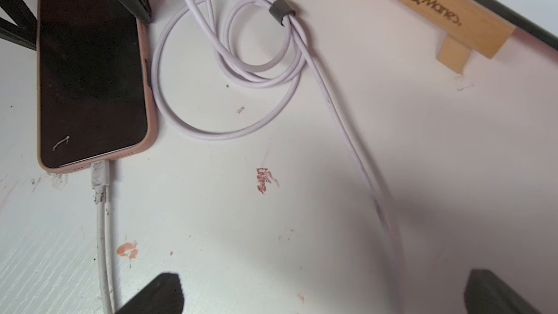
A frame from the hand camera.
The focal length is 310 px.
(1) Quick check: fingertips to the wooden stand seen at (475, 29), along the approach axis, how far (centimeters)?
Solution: Moving straight along its axis, the tool tip reaches the level of the wooden stand seen at (475, 29) after 11.2 centimetres.
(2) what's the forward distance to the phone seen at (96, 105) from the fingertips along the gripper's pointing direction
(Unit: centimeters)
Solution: The axial distance from the jaws to the phone is 13.2 centimetres.
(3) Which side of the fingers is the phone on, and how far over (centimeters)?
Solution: Compared with the fingertips, the phone sits off to the side by 15.9 centimetres to the left.
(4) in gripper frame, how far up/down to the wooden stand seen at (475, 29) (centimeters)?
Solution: The gripper's vertical error to the wooden stand seen at (475, 29), expressed in its own frame, is 5.3 centimetres up.
